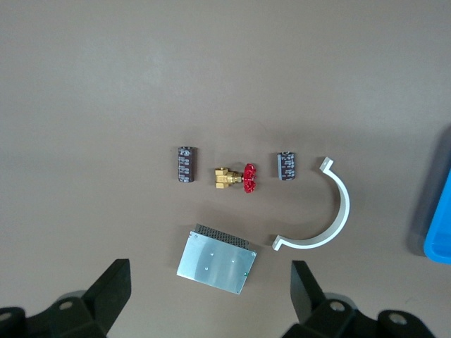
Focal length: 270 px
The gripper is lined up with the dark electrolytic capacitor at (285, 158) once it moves 0.11 m to the right and 0.06 m up.
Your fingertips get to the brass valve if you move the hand 0.01 m to the right, 0.02 m up and 0.33 m forward.
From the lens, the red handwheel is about 0.47 m away.
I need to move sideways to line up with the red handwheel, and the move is 0.05 m to the right.
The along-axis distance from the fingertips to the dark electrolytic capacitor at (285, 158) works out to 0.32 m.
